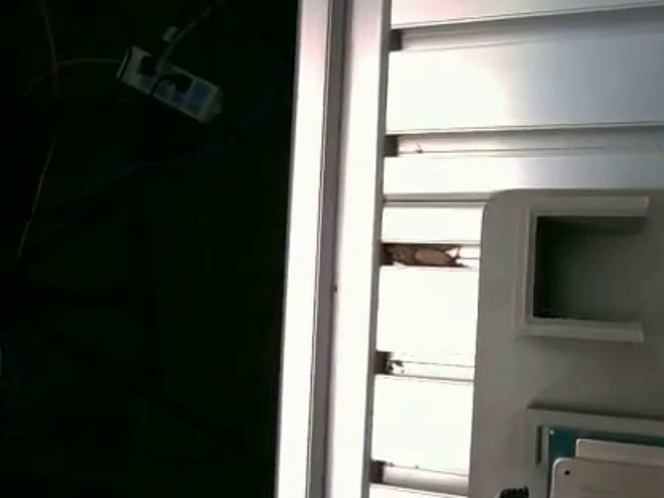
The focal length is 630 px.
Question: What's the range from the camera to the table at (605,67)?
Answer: Depth: 19 centimeters.

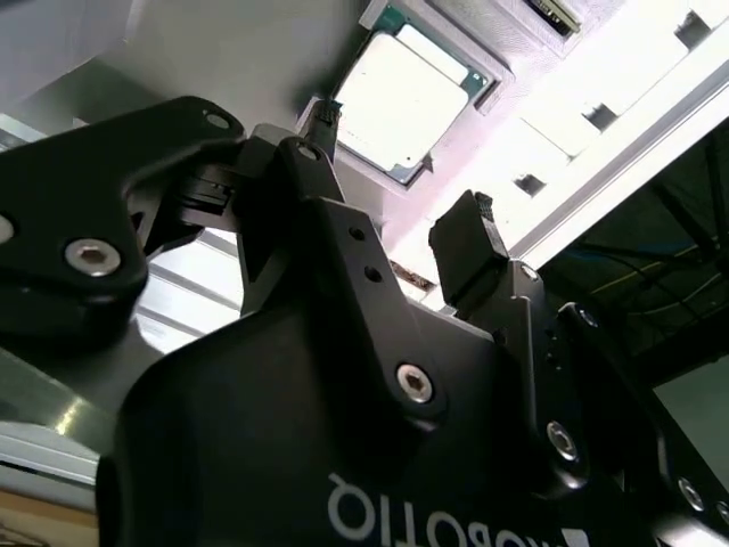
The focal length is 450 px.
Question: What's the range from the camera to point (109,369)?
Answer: Depth: 6 centimeters.

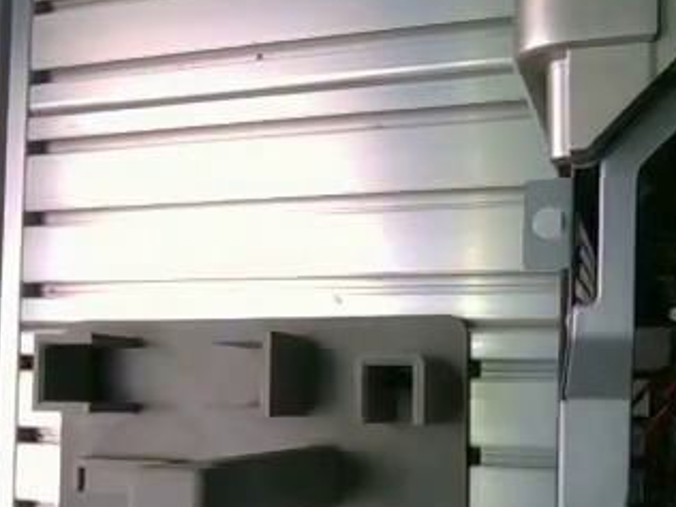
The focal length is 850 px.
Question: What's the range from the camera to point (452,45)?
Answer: Depth: 38 centimeters.

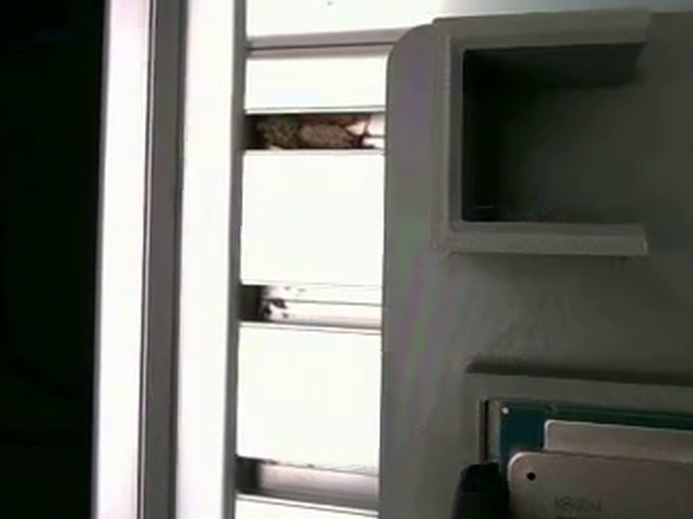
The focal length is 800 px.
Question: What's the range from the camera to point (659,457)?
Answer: Depth: 16 centimeters.

